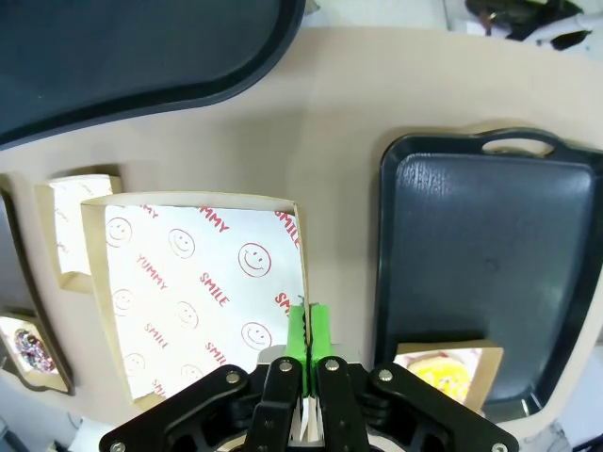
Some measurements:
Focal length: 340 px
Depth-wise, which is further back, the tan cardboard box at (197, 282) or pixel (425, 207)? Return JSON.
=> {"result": "pixel (425, 207)"}
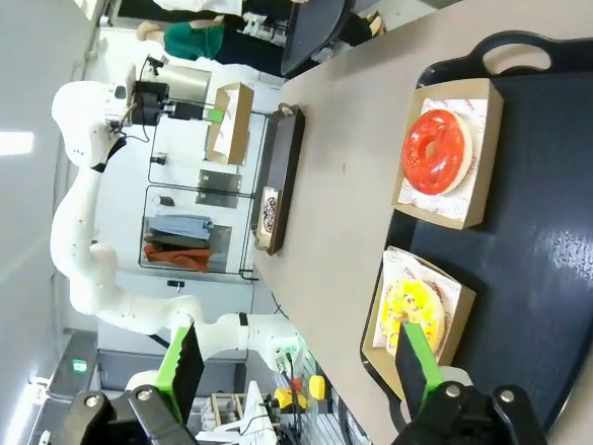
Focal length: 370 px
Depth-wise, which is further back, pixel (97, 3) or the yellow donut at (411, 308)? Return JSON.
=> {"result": "pixel (97, 3)"}
